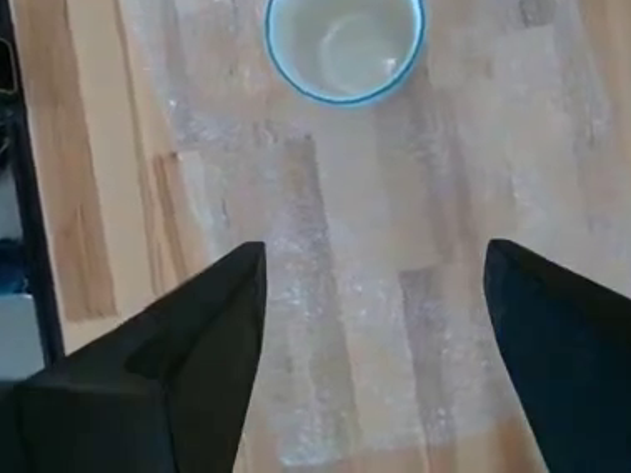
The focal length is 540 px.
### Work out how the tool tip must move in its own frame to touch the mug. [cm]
To get to the mug: 0.2 cm to the left, 2.9 cm up and 31.2 cm forward.

